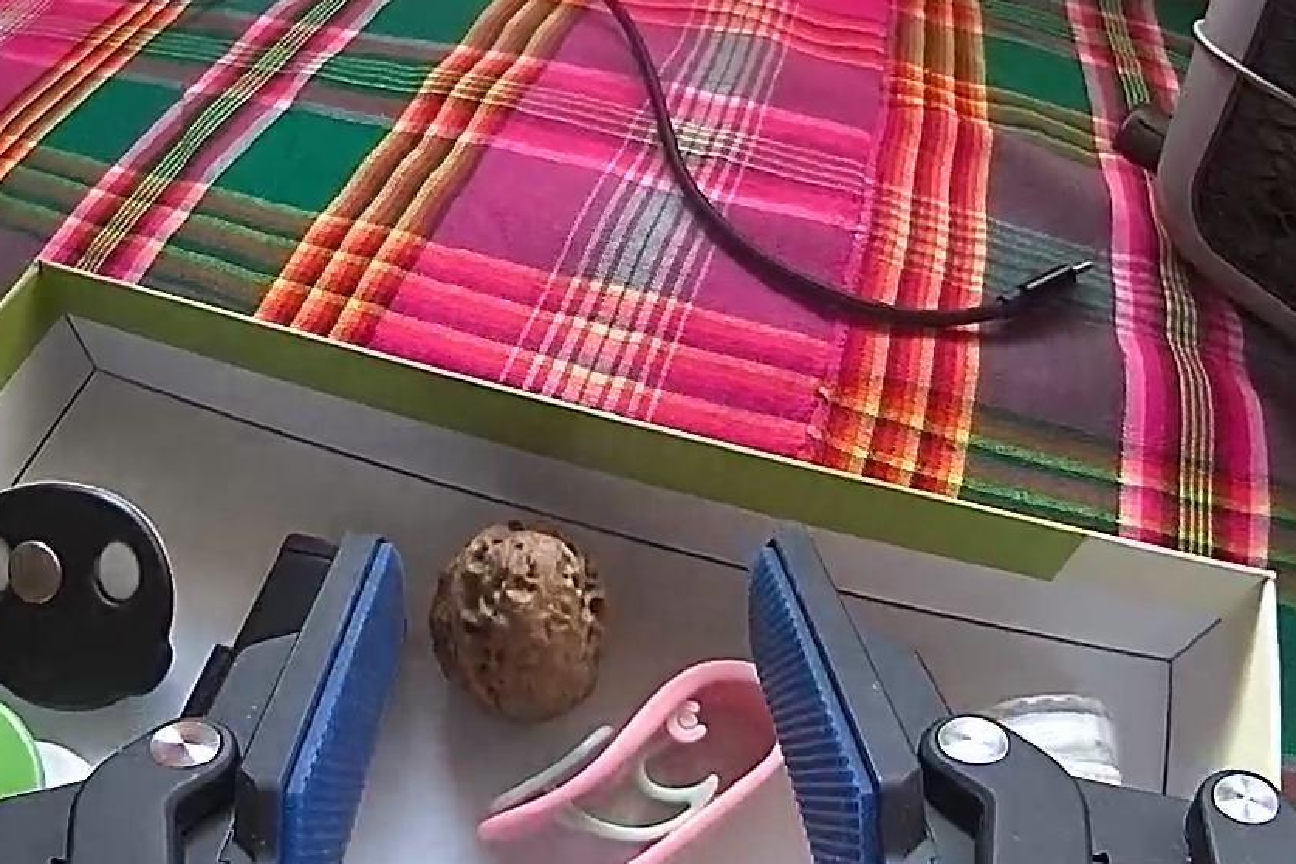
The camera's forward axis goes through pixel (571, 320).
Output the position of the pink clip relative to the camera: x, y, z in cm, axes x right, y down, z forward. [2.1, 5.9, 13.4]
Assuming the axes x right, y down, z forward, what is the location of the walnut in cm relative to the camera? [-0.7, 4.0, 13.5]
